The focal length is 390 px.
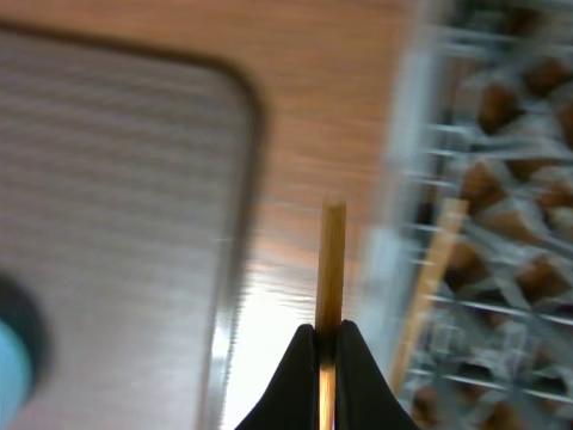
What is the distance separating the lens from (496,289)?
10.06 inches

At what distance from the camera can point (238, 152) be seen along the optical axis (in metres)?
0.283

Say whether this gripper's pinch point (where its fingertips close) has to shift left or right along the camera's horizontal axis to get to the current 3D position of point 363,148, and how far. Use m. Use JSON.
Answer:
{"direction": "right", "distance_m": 0.047}

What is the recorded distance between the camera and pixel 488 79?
0.239 m

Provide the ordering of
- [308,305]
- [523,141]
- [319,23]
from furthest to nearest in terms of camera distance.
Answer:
[308,305], [319,23], [523,141]

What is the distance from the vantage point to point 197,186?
0.957 ft

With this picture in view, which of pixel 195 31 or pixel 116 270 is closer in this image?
pixel 195 31

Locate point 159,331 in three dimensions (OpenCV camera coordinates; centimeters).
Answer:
(-9.9, 9.2, 31.3)

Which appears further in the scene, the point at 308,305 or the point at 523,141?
the point at 308,305

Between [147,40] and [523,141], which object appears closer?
[523,141]

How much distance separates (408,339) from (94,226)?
0.250 metres

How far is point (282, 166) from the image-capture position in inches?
11.09

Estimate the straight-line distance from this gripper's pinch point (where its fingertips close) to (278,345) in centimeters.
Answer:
21.8

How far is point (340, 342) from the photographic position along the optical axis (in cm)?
8.3

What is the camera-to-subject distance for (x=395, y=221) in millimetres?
268

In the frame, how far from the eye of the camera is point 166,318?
311 millimetres

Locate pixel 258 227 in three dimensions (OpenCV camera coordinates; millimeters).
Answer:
(-20, 9, 291)

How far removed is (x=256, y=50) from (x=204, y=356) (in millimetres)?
233

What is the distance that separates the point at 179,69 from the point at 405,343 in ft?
0.826

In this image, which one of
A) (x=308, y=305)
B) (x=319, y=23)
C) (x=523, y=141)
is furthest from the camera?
(x=308, y=305)

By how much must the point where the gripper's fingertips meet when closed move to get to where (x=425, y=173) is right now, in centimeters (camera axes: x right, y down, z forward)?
(8.7, -6.2, 16.1)

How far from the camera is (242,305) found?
302mm

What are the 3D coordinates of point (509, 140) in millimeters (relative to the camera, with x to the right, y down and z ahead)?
(145, -49, 240)

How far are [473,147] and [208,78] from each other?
0.617 feet

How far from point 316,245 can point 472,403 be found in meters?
0.159

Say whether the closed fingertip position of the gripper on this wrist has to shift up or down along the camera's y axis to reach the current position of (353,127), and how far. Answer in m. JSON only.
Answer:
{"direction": "up", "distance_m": 0.096}

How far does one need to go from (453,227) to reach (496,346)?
90 millimetres
